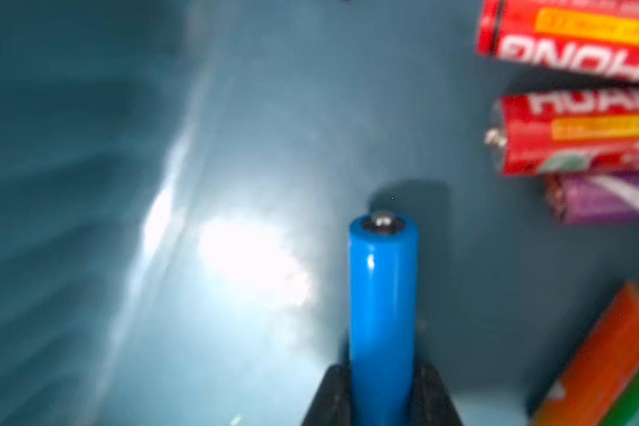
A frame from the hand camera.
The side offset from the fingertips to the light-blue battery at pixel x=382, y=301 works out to 2 mm right.
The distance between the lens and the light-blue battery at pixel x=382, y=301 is 77 mm.
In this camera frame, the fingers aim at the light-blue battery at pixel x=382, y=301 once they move up.
